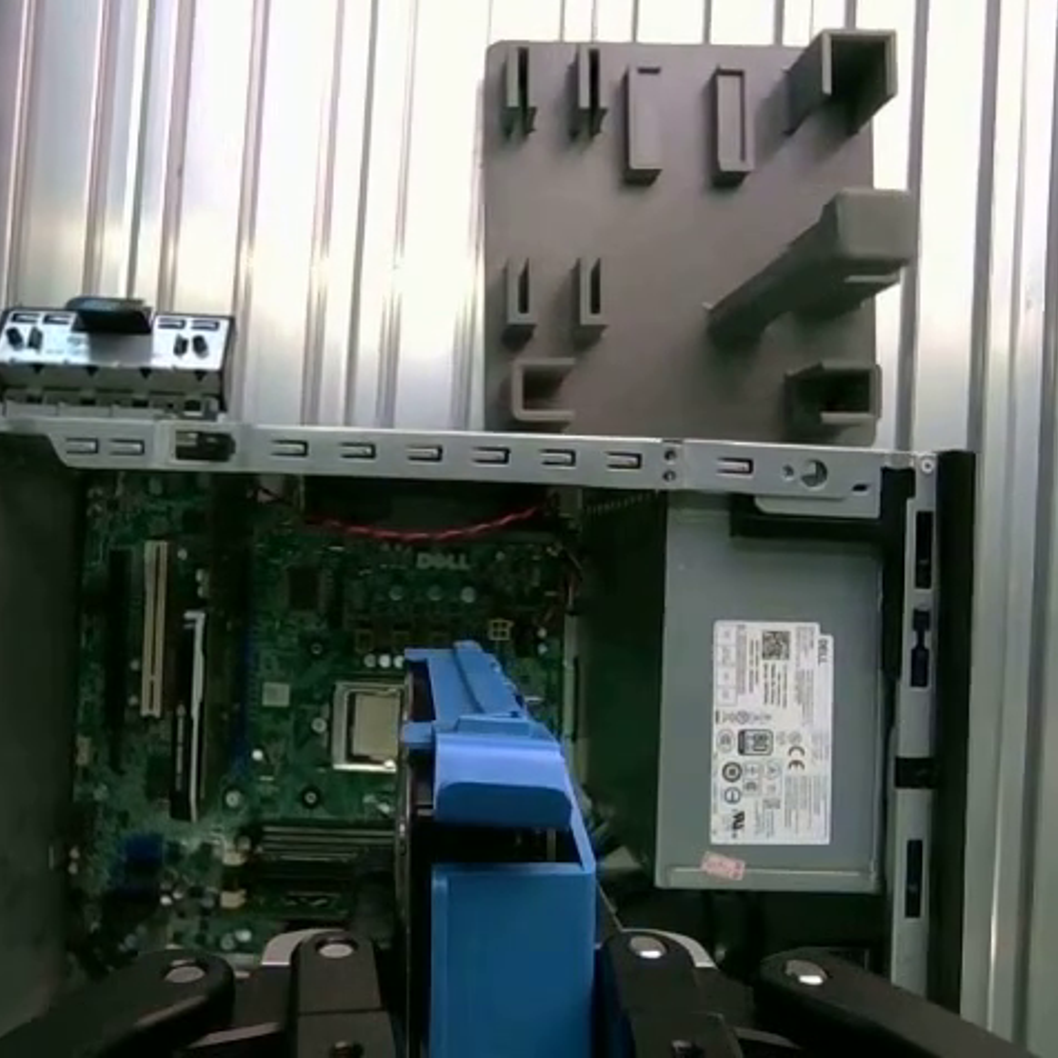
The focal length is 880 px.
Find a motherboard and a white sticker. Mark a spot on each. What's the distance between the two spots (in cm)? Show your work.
Motherboard: at (252, 619), depth ≈ 44.0 cm
White sticker: at (770, 781), depth ≈ 30.5 cm
Gap in the image plane ≈ 21.1 cm
Depth gap = 44.0 − 30.5 = 13.5 cm
Straight-line distance = √(gap in the image plane² + depth gap²) = √(21.1² + 13.5²) = 25.0 cm
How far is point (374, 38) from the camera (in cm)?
46.7
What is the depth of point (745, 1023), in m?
0.110
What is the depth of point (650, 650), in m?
0.320
